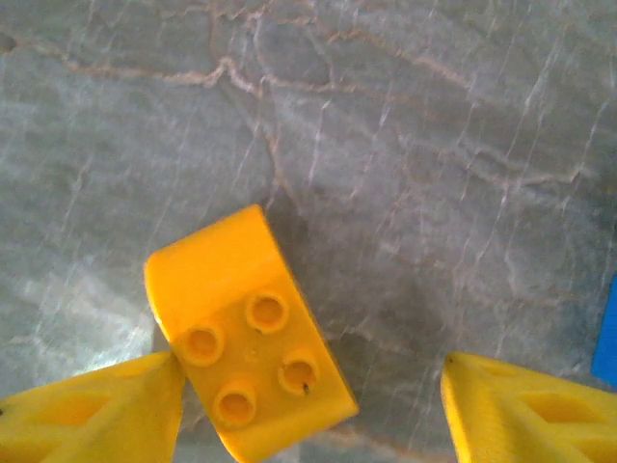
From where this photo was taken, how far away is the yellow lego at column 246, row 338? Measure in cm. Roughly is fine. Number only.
9
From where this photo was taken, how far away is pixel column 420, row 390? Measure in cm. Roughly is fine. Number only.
11
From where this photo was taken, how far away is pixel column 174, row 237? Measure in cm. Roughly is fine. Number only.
10
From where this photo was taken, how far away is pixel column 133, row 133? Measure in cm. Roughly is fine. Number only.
10
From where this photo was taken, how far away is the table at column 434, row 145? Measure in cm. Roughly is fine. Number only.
11
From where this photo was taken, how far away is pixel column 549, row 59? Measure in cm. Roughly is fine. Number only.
11
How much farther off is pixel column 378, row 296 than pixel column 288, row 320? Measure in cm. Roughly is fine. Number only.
2
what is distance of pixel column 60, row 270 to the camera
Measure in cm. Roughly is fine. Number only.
10
